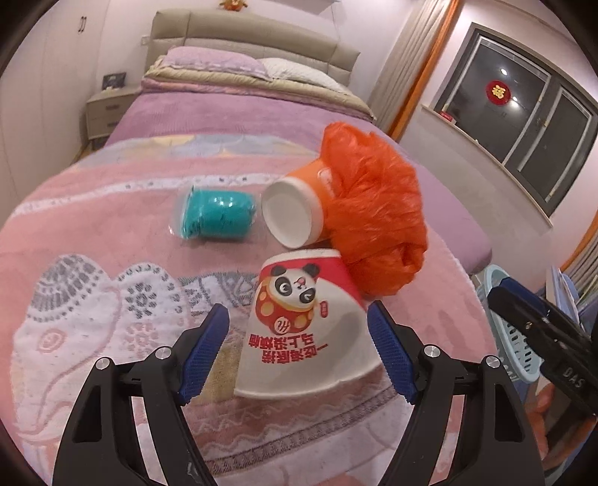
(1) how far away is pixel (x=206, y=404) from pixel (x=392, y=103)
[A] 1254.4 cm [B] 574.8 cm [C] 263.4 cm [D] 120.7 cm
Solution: C
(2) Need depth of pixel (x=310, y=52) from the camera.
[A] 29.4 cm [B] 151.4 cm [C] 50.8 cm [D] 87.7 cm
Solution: B
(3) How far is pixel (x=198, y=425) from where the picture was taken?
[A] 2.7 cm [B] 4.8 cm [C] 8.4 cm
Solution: C
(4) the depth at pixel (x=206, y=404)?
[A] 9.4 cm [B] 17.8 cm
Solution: A
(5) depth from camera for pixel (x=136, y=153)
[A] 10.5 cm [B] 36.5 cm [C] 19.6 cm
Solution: C
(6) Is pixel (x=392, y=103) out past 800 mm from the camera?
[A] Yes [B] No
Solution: A
